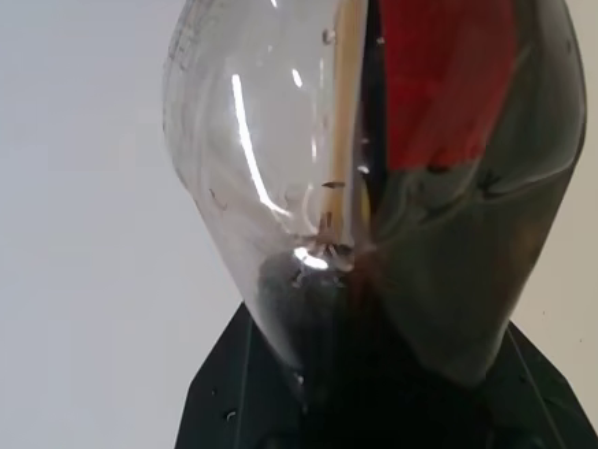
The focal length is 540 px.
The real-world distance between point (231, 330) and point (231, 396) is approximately 1.3 centimeters.
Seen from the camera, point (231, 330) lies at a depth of 7.7 centimeters.
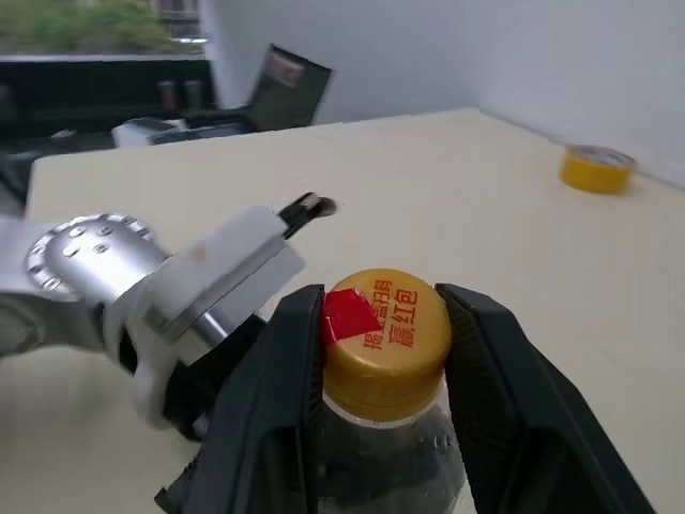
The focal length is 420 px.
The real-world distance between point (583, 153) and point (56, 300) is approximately 61.8 centimeters.
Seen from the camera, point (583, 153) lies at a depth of 56.6 centimeters.
